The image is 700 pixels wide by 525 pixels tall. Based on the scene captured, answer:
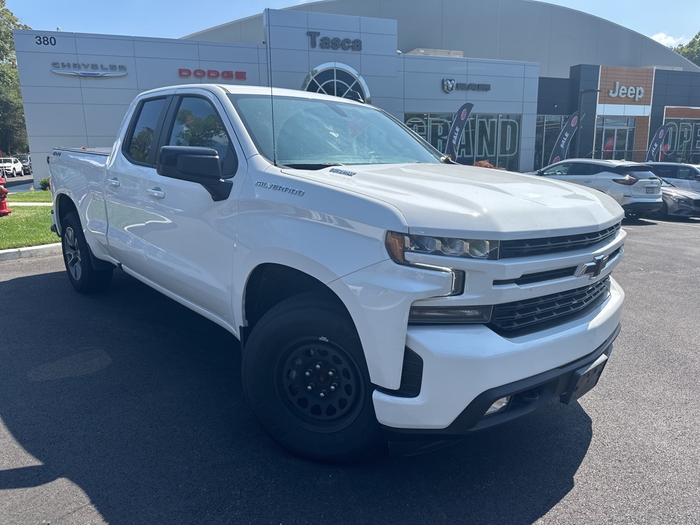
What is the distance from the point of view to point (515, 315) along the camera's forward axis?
2336 millimetres

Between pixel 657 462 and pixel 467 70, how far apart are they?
27.8 metres

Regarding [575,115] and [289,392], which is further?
[575,115]

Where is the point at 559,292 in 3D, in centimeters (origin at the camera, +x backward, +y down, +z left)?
(-254, 15, -102)

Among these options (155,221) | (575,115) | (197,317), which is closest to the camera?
(155,221)

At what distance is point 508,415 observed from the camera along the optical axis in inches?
92.5

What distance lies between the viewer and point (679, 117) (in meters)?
36.2

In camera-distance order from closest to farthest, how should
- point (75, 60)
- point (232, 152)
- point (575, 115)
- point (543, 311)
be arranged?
point (543, 311) < point (232, 152) < point (75, 60) < point (575, 115)

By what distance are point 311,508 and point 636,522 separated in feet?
4.89

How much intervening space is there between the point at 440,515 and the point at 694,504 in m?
1.24

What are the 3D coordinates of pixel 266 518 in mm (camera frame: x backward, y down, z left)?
(-2383, 1174, 381)

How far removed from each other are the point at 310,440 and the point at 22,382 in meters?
2.39

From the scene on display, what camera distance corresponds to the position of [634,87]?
1359 inches

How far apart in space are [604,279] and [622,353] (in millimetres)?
1823

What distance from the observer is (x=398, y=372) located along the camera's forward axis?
224 cm

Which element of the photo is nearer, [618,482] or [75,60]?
[618,482]

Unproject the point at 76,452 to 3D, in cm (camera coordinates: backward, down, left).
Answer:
(-288, 105, 152)

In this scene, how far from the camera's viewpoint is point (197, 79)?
75.0ft

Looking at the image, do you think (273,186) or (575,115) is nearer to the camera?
(273,186)

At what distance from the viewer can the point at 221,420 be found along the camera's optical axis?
3.26 meters

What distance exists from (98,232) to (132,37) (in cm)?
2016

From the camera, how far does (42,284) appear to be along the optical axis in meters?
6.46

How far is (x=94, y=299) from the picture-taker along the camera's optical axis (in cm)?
578
